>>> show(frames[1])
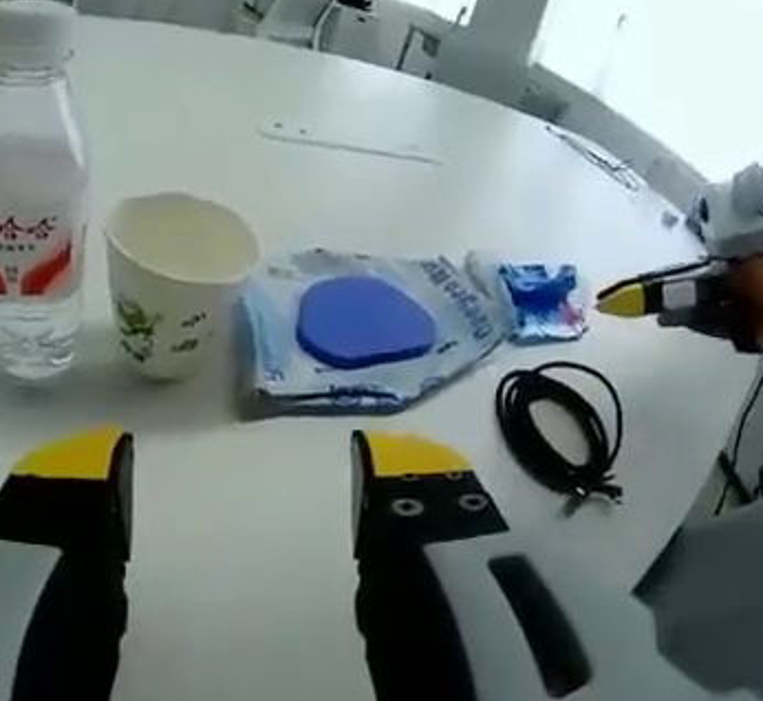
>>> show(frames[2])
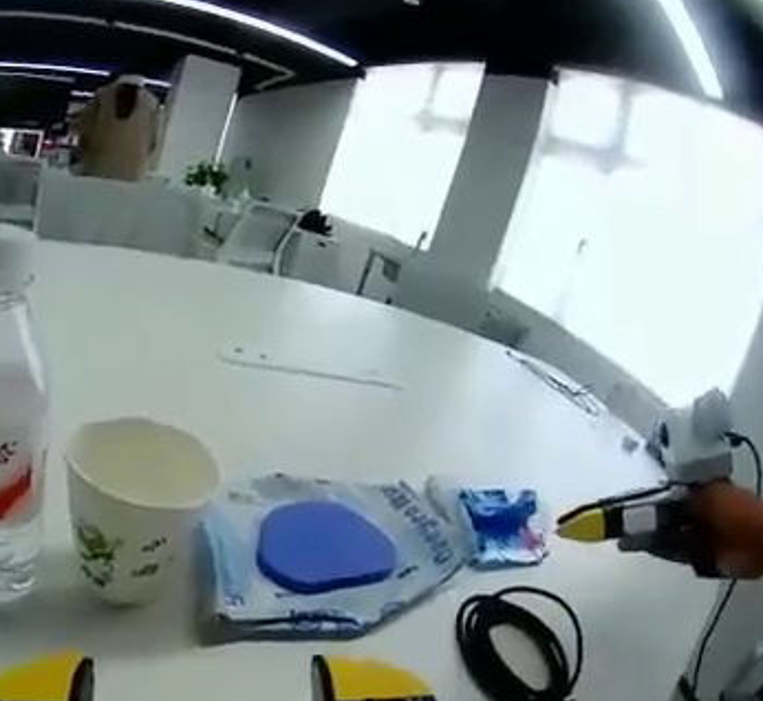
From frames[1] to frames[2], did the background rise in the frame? no
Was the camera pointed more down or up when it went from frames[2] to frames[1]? down
